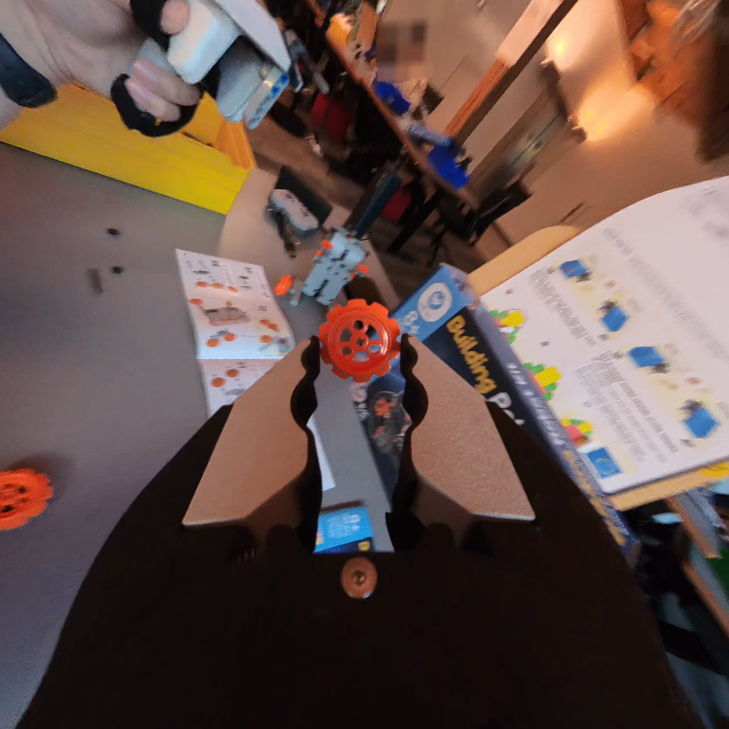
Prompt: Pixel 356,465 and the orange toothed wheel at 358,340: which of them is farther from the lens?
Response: pixel 356,465

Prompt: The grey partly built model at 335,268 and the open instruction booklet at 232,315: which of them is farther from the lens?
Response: the grey partly built model

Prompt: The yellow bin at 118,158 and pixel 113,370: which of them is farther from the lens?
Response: the yellow bin at 118,158

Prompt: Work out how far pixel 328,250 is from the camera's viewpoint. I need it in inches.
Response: approx. 17.6 inches

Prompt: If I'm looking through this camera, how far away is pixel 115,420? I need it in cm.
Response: approx. 27.8 centimetres

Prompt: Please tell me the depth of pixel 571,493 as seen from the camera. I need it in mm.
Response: approx. 67 millimetres

